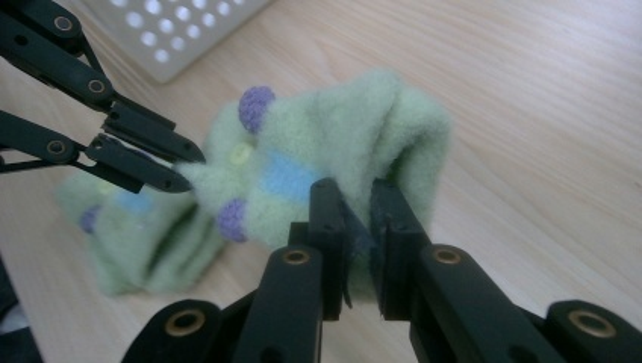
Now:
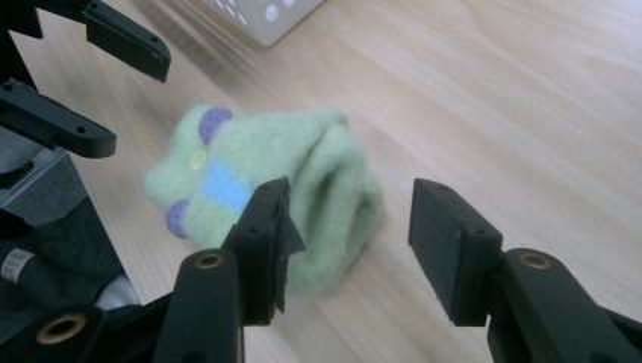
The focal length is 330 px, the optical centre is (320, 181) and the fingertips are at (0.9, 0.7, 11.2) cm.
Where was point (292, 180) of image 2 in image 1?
[124, 209]
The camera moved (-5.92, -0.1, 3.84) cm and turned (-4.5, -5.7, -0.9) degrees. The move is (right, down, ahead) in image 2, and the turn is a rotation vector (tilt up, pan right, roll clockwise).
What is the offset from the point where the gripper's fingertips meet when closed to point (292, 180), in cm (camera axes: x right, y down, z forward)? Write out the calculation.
In image 1: (124, 209)
Lens distortion: small
Without the rotation = (124, 209) rotated by (4.5, 5.7, 0.9) degrees = (166, 180)
Disparity in x = 166 - 292 = -126 px
Pixels from centre = 166 - 320 = -154 px
Depth = (focal length * move right - pixels from centre * move ahead) / disparity = (330 * (-5.92) - (-154) * 3.84) / (-126) = (-1953.6 - (-591.36)) / (-126) = -1362.24 / (-126) = 10.8 cm
Right of the camera = (x - centre x) * depth / focal length = (292 - 320) * 10.8 / 330 = -0.9 cm
Down from the camera = (y - centre y) * depth / focal length = (180 - 181) * 10.8 / 330 = 0.0 cm
Offset = (right, down, depth) - fingertips = (-0.9, 0.0, 10.8) - (0.9, 0.7, 11.2) = (-1.8, -0.7, -0.4) cm
Between the fingers? yes
